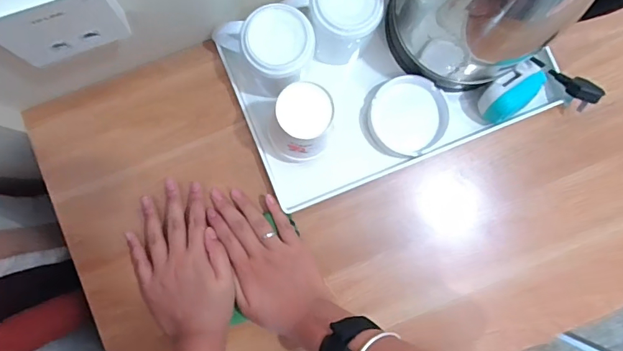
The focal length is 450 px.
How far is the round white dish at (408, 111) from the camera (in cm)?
51.0
